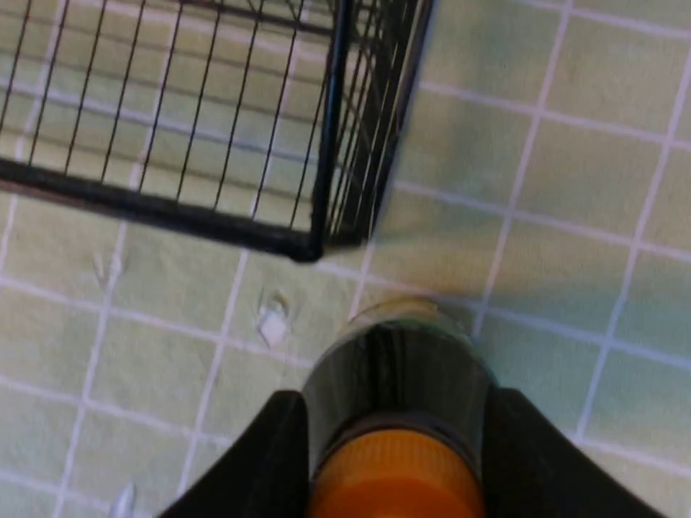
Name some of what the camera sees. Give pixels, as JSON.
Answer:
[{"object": "small dark bottle", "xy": [395, 367]}]

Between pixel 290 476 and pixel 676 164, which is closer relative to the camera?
pixel 290 476

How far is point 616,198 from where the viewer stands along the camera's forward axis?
0.779 ft

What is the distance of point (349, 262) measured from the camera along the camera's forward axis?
0.248m

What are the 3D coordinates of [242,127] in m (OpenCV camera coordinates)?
(-0.039, -0.050, 0.251)

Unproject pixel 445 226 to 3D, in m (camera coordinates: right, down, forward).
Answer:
(0.038, -0.012, 0.244)

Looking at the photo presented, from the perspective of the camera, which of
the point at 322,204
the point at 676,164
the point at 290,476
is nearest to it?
the point at 290,476

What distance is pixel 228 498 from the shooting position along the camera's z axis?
81 millimetres

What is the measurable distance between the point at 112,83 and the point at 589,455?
0.229m

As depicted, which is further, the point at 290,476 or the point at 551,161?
the point at 551,161

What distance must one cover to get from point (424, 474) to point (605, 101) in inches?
7.61

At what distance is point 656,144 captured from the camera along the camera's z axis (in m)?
0.236

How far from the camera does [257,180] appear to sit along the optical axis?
25.1 centimetres

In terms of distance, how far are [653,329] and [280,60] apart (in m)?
0.171

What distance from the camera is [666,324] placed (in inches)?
9.30

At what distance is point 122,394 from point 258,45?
144 mm

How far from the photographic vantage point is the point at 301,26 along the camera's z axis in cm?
24.7

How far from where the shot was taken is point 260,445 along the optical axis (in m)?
0.094
